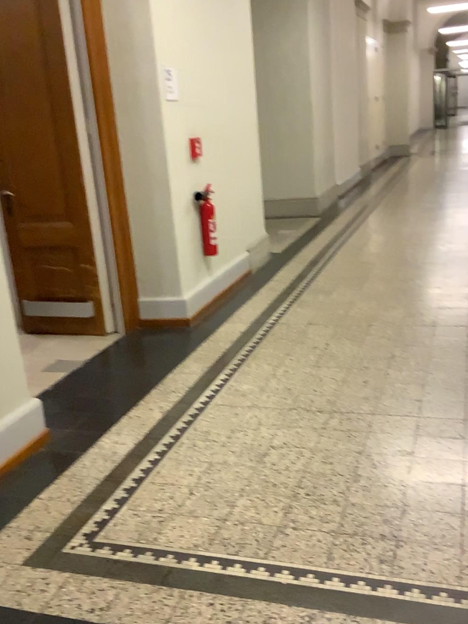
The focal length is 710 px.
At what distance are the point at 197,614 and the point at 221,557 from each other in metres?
0.29

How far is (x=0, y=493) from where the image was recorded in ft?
9.29

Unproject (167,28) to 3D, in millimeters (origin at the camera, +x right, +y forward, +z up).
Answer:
(-450, 4860, 1912)

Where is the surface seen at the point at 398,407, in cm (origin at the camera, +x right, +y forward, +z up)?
(77, 336, -45)

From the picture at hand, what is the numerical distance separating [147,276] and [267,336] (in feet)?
3.35

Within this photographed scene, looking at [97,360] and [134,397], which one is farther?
[97,360]

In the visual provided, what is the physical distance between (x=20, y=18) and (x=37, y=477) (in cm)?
295

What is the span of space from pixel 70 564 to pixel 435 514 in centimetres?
126

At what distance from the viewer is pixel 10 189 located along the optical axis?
4846 mm

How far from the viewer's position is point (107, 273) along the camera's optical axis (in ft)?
15.6

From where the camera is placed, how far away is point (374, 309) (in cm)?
487

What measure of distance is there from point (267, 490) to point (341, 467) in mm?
335

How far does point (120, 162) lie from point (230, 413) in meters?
2.13

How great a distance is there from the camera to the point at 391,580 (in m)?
2.15

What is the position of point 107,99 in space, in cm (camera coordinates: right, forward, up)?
(-82, 465, 138)

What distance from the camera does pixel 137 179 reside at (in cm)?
480

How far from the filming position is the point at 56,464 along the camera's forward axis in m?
3.07

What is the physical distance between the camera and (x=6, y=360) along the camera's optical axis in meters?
3.13

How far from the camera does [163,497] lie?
2.74 metres
